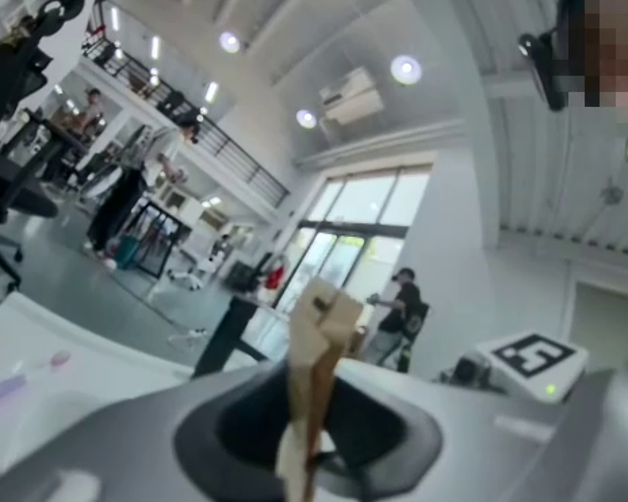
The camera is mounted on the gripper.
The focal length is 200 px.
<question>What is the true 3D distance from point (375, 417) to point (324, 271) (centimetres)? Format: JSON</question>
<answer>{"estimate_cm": 426.3}</answer>
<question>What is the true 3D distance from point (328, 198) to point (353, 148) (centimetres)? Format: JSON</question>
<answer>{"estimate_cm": 149.7}</answer>
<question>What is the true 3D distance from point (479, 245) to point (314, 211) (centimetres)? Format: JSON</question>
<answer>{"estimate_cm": 411.9}</answer>
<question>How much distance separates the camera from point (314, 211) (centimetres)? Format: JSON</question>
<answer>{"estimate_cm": 562.6}</answer>
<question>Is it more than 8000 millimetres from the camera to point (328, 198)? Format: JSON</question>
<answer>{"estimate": false}</answer>
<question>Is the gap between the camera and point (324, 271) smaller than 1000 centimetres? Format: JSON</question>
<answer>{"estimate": true}</answer>
